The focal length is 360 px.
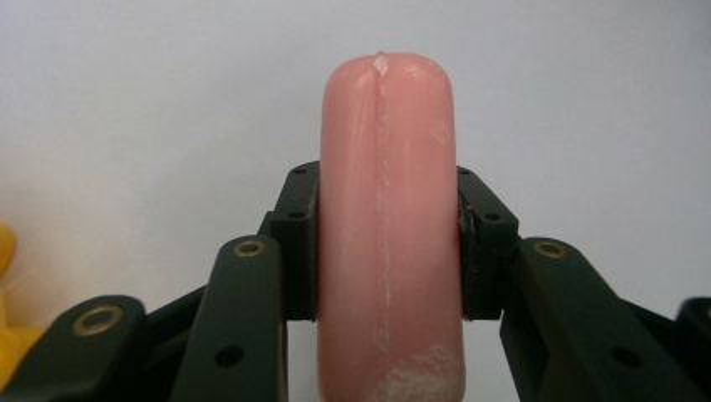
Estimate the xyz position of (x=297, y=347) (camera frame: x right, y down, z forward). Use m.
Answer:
(-0.026, 0.069, 0.168)

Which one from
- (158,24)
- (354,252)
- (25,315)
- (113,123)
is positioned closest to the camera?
(354,252)

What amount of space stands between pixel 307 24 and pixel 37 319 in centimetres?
21.2

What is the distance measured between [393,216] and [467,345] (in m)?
0.12

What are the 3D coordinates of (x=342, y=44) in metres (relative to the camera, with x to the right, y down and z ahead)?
(-0.007, -0.097, 0.226)

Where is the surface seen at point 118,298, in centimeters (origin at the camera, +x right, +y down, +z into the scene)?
(-4.1, 1.7, 6.3)

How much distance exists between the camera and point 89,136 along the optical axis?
0.20 metres

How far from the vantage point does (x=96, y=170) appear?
0.19 metres

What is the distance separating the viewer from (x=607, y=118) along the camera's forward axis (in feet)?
0.73

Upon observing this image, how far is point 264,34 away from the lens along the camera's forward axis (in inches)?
8.85

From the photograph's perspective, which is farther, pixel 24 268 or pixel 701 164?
pixel 701 164

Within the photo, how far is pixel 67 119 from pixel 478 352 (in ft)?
0.81

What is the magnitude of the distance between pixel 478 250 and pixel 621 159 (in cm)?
19.2

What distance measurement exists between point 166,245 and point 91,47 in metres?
0.13

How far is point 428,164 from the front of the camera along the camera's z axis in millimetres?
84

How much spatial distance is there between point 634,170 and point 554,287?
0.657 ft

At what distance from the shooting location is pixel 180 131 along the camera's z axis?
7.86 inches

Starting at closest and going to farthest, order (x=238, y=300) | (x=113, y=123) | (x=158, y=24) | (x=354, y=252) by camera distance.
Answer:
(x=238, y=300) → (x=354, y=252) → (x=113, y=123) → (x=158, y=24)

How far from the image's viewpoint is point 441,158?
8.6 centimetres

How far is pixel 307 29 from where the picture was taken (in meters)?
0.23

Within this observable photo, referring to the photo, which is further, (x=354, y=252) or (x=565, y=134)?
(x=565, y=134)

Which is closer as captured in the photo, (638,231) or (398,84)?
(398,84)

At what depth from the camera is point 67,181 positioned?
0.19m
